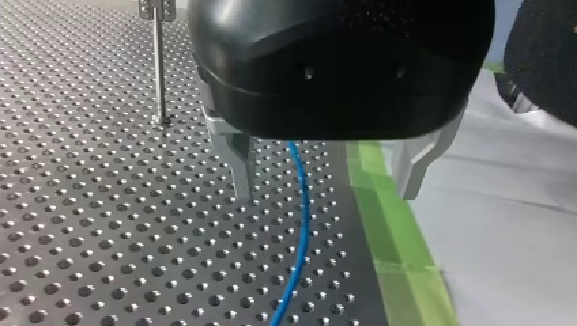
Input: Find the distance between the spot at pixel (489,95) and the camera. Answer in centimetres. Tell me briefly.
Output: The spot at pixel (489,95) has a depth from the camera of 70.9 centimetres.
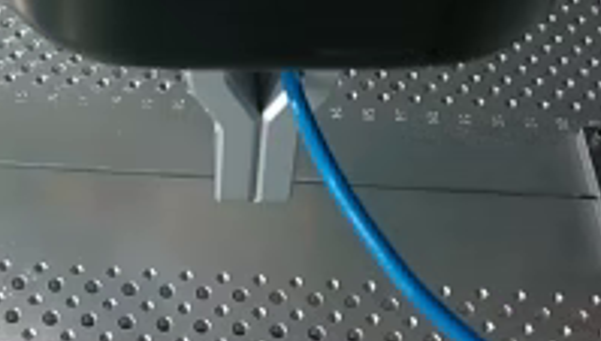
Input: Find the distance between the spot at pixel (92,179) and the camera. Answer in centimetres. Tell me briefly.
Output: The spot at pixel (92,179) has a depth from the camera of 52.7 centimetres.
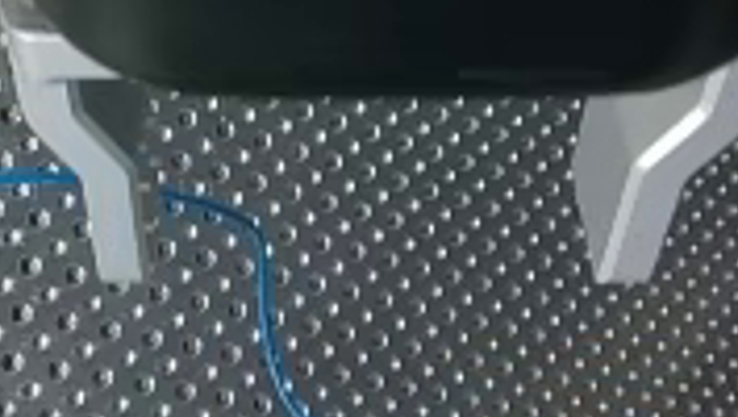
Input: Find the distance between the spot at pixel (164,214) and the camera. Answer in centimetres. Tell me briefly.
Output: The spot at pixel (164,214) has a depth from the camera of 55.1 centimetres.
